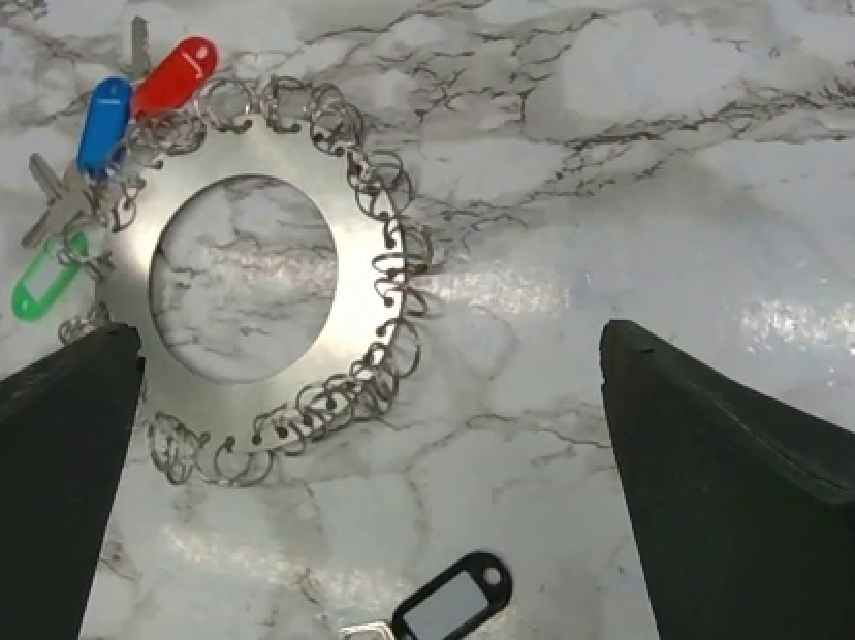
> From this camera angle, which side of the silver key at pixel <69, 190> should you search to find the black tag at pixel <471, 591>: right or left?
right
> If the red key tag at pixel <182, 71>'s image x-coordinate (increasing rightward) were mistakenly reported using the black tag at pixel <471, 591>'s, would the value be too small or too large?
too large
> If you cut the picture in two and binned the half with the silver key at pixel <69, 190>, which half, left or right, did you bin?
left
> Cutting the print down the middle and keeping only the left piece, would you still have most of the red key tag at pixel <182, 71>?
yes
